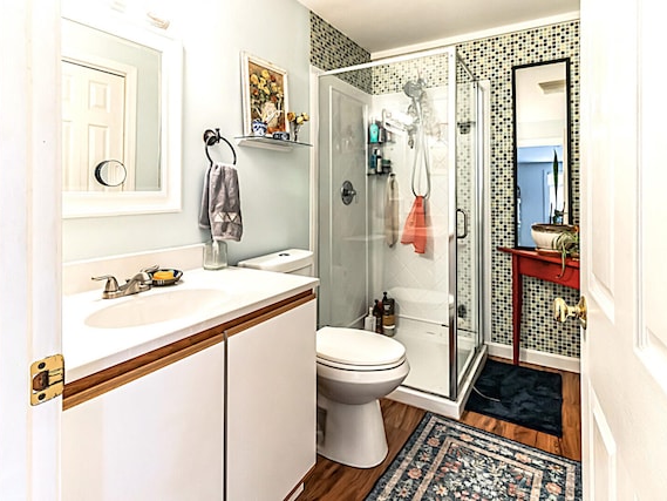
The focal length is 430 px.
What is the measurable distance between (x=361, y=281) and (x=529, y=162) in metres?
1.36

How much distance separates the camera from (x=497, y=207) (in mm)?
2974

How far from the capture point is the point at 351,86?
270 centimetres

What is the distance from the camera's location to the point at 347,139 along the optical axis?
9.11 feet

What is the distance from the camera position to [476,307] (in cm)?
293

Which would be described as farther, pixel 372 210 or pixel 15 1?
pixel 372 210

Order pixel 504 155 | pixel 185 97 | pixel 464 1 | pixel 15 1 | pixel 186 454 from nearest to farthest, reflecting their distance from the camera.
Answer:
pixel 15 1
pixel 186 454
pixel 185 97
pixel 464 1
pixel 504 155

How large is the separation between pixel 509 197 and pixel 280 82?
1706 mm

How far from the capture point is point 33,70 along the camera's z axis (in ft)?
1.49

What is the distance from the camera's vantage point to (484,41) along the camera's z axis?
115 inches

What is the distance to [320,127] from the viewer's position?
2.65 meters

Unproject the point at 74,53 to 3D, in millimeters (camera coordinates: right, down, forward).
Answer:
(-850, -646, 1396)

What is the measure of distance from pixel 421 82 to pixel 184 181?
1.50 m

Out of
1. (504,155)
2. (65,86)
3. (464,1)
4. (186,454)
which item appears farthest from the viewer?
(504,155)

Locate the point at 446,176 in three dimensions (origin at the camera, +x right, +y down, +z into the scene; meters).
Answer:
(0.65, -0.42, 2.44)

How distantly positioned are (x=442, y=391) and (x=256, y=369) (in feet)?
4.49

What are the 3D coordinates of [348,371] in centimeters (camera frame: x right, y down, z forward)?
(6, 50, 177)

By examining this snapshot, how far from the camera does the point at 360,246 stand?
2.89m

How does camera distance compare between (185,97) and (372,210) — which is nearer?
(185,97)

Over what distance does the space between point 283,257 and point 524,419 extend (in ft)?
4.91

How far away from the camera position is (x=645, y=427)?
47cm

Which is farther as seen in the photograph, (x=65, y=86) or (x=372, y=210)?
(x=372, y=210)

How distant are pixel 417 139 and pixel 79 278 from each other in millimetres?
1976
